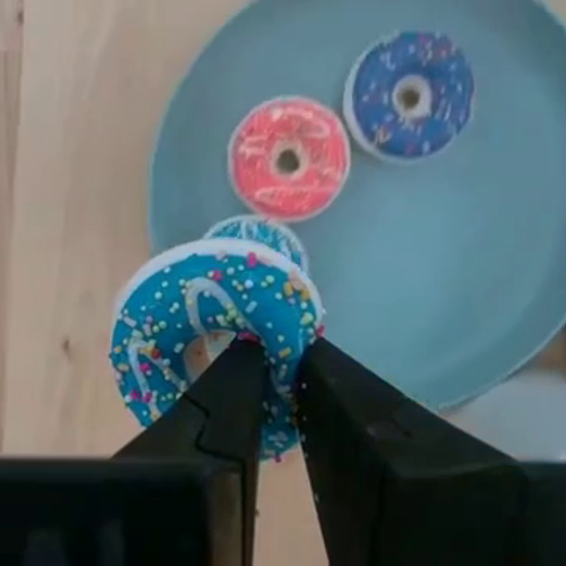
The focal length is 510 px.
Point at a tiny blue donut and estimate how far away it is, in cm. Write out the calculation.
Pixel: (407, 91)
Opposite edges: (344, 117), (472, 74)
Apparent span = sqrt((472 - 344)^2 + (117 - 74)^2) = 135 px
Actual span ≈ 4.8 cm
Distance = focal length * actual span / apparent span = 510 * 4.8 / 135 = 18.1 cm
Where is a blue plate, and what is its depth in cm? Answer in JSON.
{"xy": [456, 241], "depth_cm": 21.7}
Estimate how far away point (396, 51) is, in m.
0.182
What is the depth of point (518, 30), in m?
0.193
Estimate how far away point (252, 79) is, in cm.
20.1
